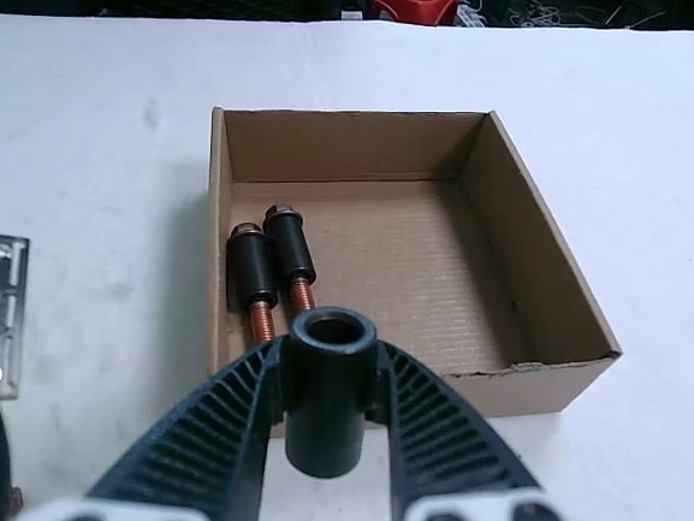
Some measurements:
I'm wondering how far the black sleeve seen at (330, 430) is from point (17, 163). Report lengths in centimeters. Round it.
Around 27 centimeters.

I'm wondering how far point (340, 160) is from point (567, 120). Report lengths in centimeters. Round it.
Around 18 centimeters.

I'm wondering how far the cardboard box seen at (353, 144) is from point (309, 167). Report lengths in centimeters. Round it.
Around 3 centimeters.

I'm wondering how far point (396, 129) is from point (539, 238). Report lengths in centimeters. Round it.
Around 10 centimeters.

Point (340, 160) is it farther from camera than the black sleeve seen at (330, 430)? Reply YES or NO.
YES.

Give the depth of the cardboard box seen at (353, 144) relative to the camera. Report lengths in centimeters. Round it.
Around 29 centimeters.

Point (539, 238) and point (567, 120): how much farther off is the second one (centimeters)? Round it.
Around 13 centimeters.

